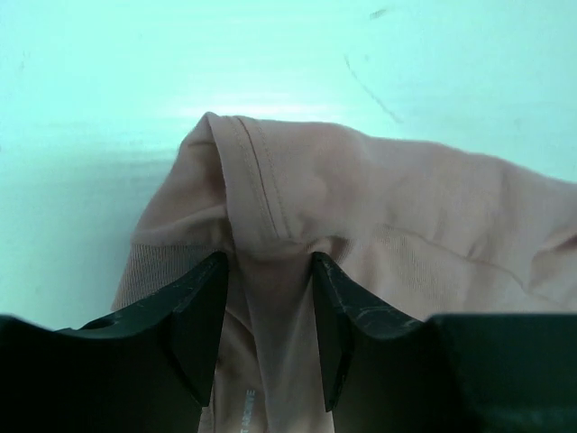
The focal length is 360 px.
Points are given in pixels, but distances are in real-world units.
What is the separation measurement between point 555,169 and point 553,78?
1.76 inches

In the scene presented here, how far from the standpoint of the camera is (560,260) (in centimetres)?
17.4

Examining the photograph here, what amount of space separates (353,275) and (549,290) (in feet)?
0.336

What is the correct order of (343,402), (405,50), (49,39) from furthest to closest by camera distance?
(405,50) > (49,39) > (343,402)

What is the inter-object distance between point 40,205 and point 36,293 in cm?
3.6

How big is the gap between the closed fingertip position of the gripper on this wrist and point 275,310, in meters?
0.022

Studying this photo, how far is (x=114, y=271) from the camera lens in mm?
147

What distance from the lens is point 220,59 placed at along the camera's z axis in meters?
0.145

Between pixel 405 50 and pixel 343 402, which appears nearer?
pixel 343 402

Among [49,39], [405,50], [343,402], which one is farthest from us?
[405,50]

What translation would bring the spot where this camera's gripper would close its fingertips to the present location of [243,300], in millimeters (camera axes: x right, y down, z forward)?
(-11, 18, 2)

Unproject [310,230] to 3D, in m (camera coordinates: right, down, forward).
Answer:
(0.012, 0.004, 0.147)

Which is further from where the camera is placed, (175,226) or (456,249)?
(456,249)

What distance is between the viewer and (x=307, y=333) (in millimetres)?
154

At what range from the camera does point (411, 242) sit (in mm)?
163

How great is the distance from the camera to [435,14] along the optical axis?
159 mm

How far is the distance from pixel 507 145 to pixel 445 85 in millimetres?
45

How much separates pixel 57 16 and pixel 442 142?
169mm

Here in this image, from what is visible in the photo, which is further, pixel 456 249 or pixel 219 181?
pixel 456 249

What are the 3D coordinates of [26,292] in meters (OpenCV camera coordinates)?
(-0.103, 0.029, 0.141)

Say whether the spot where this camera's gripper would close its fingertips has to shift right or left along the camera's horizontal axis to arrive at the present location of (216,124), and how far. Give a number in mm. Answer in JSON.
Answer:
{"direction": "left", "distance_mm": 19}

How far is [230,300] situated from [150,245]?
0.041 meters

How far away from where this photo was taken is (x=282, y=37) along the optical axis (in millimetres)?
148

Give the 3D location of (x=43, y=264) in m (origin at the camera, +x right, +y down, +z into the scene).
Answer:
(-0.096, 0.018, 0.141)

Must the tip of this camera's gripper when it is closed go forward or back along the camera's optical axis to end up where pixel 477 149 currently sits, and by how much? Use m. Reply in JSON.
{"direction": "forward", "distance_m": 0.021}

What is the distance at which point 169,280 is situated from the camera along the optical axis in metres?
0.143

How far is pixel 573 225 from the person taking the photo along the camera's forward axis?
0.172 meters
